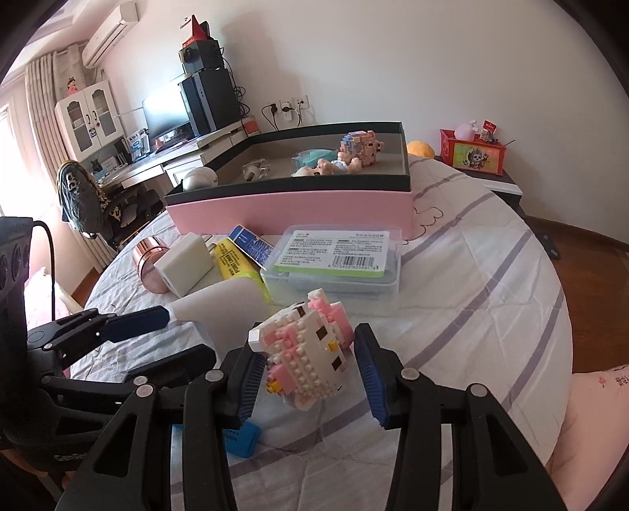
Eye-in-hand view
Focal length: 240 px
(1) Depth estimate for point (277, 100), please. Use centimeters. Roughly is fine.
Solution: It's about 117 centimeters away.
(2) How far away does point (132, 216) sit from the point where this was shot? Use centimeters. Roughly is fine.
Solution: 141 centimeters.
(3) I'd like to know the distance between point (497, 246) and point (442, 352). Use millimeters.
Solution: Roughly 120 millimeters in a straight line.
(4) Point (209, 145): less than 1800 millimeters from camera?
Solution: Yes
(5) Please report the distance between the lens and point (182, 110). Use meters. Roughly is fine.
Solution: It's 1.17 meters away.
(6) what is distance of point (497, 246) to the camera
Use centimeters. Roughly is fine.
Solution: 16 centimeters.
